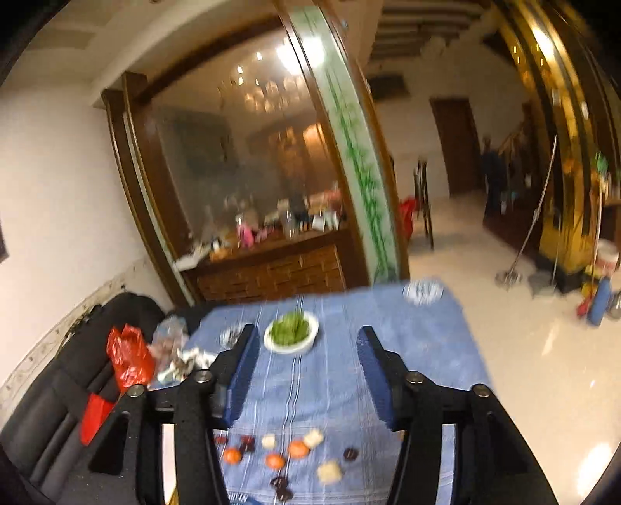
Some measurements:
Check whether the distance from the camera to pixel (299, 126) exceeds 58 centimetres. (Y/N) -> Y
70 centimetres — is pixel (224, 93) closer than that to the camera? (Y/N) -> N
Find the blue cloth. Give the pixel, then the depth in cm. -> (426, 350), 47.6 centimetres
